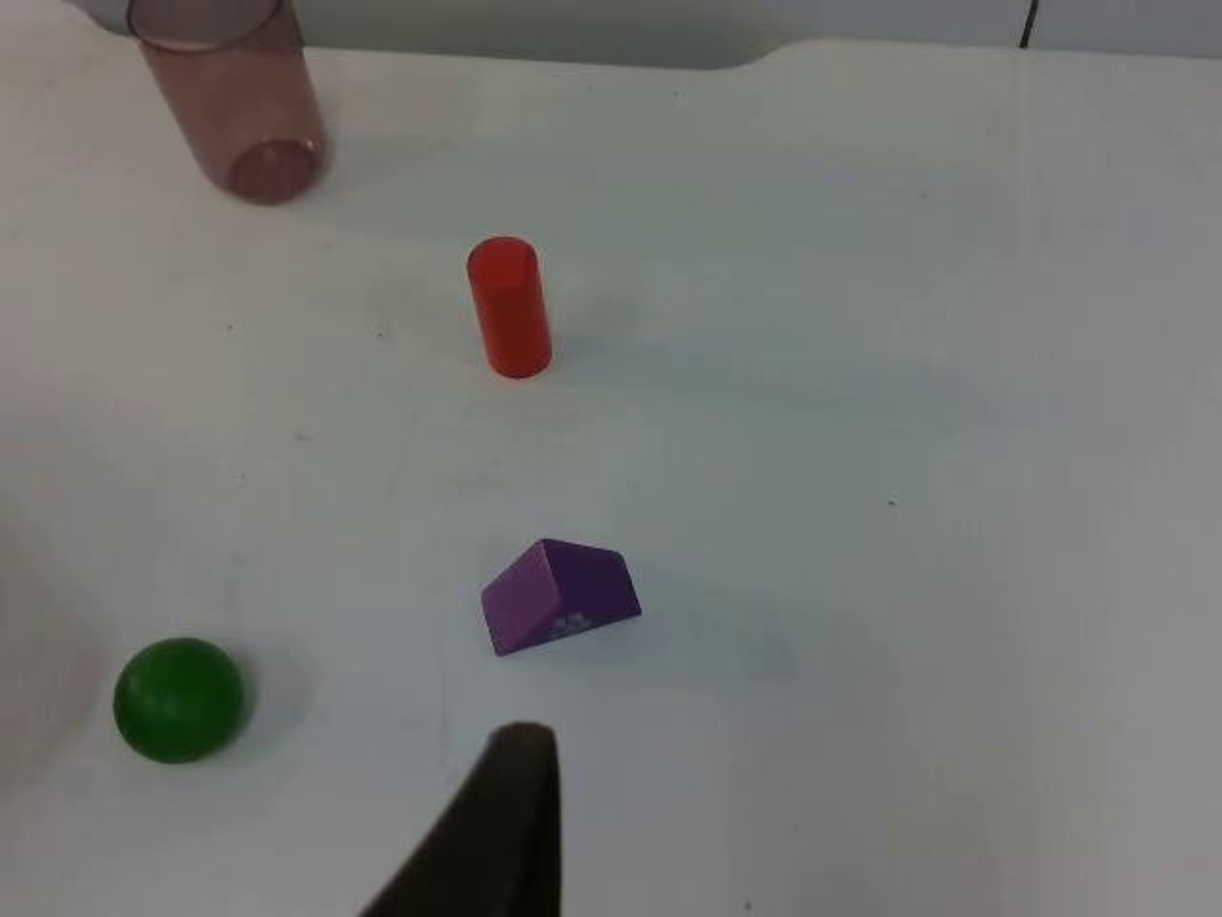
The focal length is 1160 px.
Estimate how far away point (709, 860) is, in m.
0.40
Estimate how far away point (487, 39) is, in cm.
67.1
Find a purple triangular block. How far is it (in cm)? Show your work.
Pixel: (558, 595)
Edges: (483, 609), (626, 567)
Size in pixels = √((626 − 483)² + (609 − 567)²) = 149 px
True size ≈ 5.8 cm
Depth = focal length × true size / size in pixels = 1160 × 5.8 / 149 = 45.2 cm
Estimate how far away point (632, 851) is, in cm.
40.4
